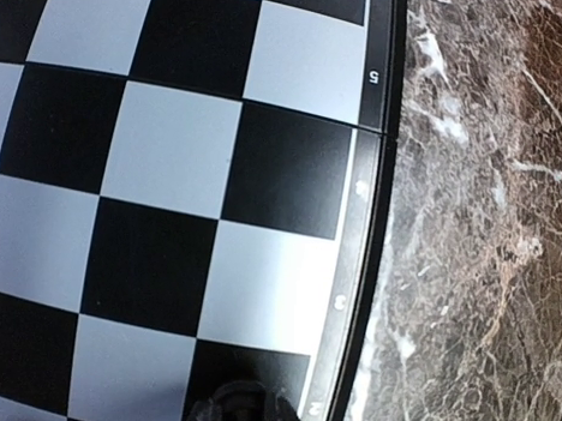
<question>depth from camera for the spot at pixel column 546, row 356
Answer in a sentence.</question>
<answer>The z-distance from the camera to the spot at pixel column 546, row 356 is 145 mm.</answer>
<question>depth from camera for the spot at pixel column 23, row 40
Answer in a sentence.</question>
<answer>The z-distance from the camera to the spot at pixel column 23, row 40 is 94 mm.</answer>
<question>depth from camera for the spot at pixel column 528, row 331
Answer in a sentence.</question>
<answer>The z-distance from the camera to the spot at pixel column 528, row 331 is 143 mm.</answer>
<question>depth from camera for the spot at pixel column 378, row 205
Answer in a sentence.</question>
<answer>The z-distance from the camera to the spot at pixel column 378, row 205 is 114 mm.</answer>
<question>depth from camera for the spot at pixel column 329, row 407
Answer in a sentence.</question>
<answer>The z-distance from the camera to the spot at pixel column 329, row 407 is 109 mm.</answer>
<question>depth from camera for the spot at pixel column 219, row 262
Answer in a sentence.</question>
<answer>The z-distance from the camera to the spot at pixel column 219, row 262 is 104 mm.</answer>
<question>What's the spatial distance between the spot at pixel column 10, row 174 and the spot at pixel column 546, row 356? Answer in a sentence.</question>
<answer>The vector from the spot at pixel column 10, row 174 to the spot at pixel column 546, row 356 has a length of 207 mm.</answer>
